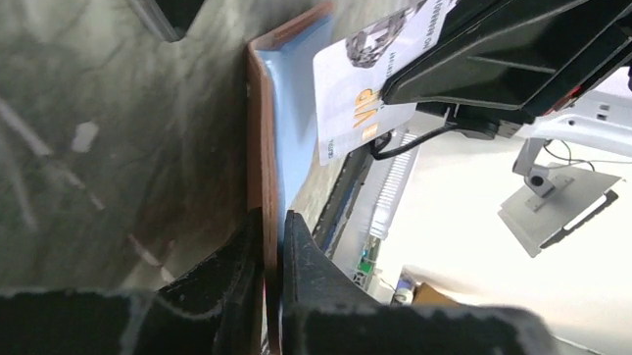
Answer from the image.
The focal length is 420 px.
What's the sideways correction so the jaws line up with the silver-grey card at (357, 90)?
2.9 centimetres to the right.
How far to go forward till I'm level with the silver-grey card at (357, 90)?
4.7 centimetres.
